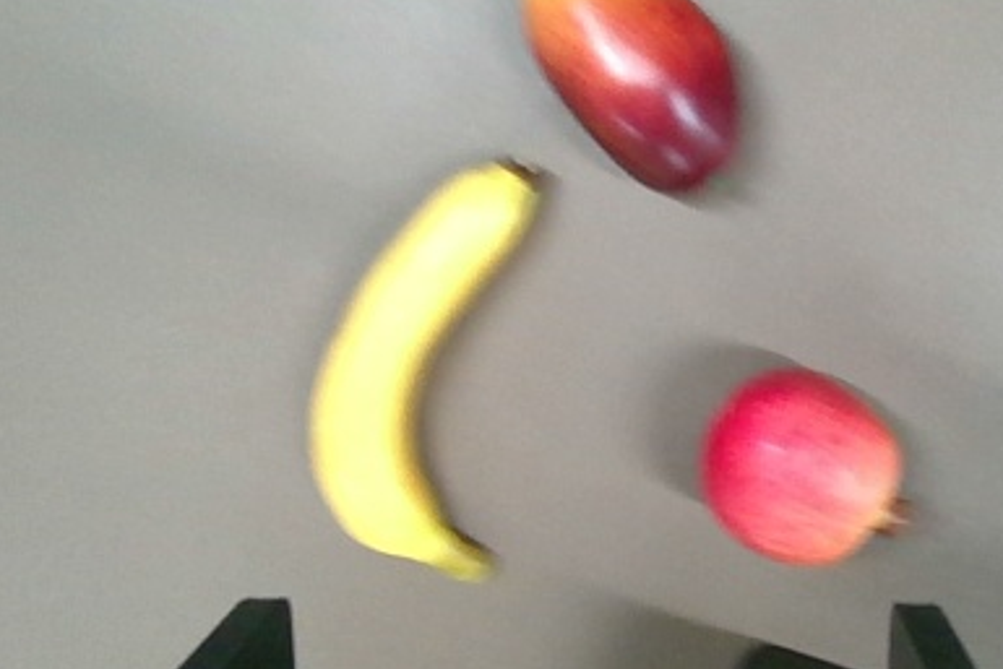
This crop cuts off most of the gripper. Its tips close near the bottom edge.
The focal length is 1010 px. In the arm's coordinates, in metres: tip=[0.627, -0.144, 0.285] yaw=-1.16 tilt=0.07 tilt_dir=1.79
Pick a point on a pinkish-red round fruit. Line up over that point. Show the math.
Pinkish-red round fruit: pixel (798, 456)
Where the gripper would land: (679, 363)
Error right in the image ≈ 0.048 m
Error up in the image ≈ -0.024 m
Image right, in the arm's axes = (cos(yaw), sin(yaw)) = (cos(-1.16), sin(-1.16)) = (0.399, -0.917)
Image up, in the arm's axes = (-sin(yaw), cos(yaw)) = (0.917, 0.399)
Move = error right × image right + error up × image up = 0.048 × (0.399, -0.917) + (-0.024) × (0.917, 0.399) = (-0.003, -0.054) m
Goal = tip + move = (0.627, -0.144) + (-0.003, -0.054) = (0.624, -0.198) m
Distance to move = √((-0.003)² + (-0.054)²) = 0.054 m
Lined up already (within 0.02 m)? 0.054 ≥ 0.02, so no
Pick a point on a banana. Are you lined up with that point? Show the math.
Banana: pixel (433, 269)
Where the gripper would land: (679, 363)
Error right in the image ≈ -0.101 m
Error up in the image ≈ 0.046 m
Image right, in the arm's axes = (cos(yaw), sin(yaw)) = (cos(-1.16), sin(-1.16)) = (0.399, -0.917)
Image up, in the arm's axes = (-sin(yaw), cos(yaw)) = (0.917, 0.399)
Move = error right × image right + error up × image up = -0.101 × (0.399, -0.917) + 0.046 × (0.917, 0.399) = (0.002, 0.111) m
Goal = tip + move = (0.627, -0.144) + (0.002, 0.111) = (0.629, -0.033) m
Distance to move = √(0.002² + 0.111²) = 0.111 m
Lined up (within 0.02 m)? 0.111 ≥ 0.02, so no
